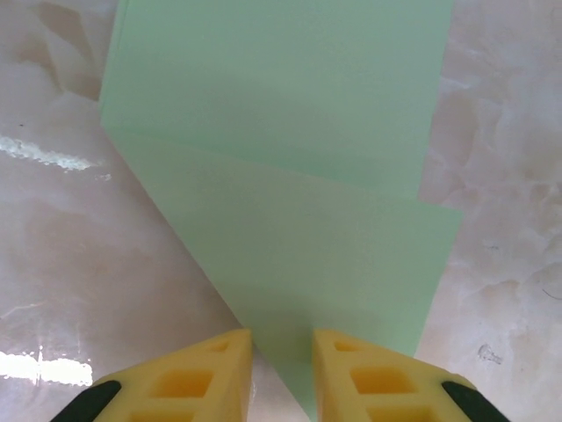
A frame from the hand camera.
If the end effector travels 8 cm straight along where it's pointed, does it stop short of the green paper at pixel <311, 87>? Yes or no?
no

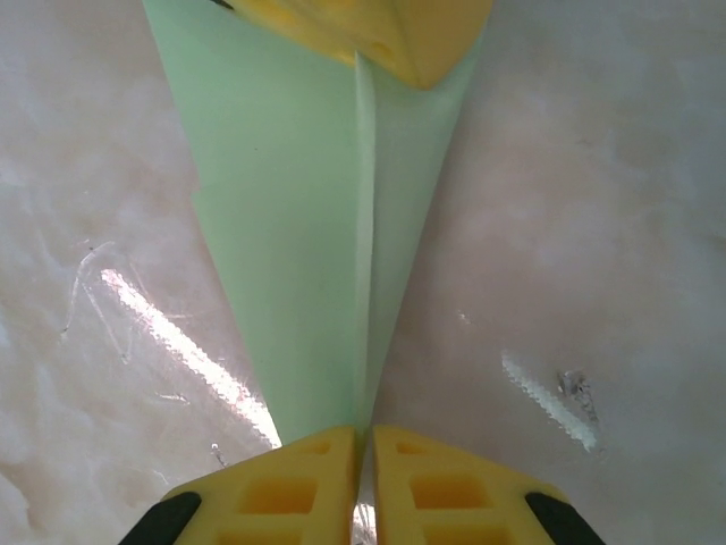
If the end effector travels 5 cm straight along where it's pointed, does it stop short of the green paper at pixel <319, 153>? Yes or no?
no

